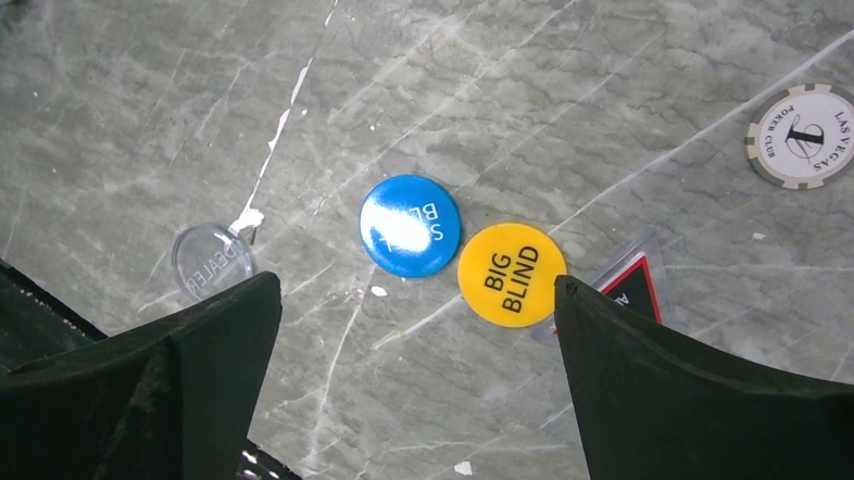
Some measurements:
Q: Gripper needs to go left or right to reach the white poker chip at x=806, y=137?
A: Easy: right.
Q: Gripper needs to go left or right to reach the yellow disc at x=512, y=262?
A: Easy: right.
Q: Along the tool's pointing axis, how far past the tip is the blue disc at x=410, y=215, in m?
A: Estimated 0.065m.
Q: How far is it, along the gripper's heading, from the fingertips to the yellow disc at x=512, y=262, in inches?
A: That'd be 1.7in.
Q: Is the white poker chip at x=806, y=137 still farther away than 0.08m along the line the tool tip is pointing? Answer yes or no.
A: No.
